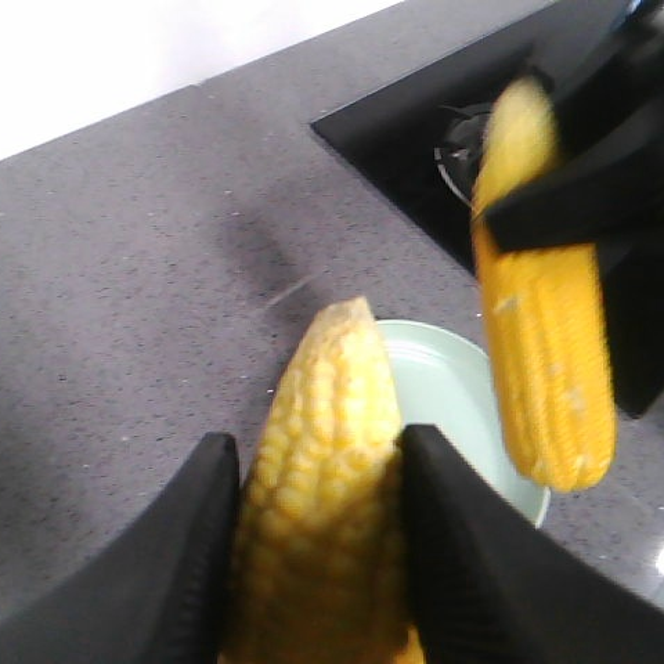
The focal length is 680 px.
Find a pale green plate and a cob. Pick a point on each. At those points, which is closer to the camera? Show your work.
Pale green plate: at (441, 372), depth ~ 55.4 cm
Cob: at (541, 293), depth ~ 21.3 cm
Compare the depths: 21.3 < 55.4
Answer: cob
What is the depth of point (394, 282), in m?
0.61
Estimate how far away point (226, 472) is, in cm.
10.2
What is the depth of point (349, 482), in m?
0.10
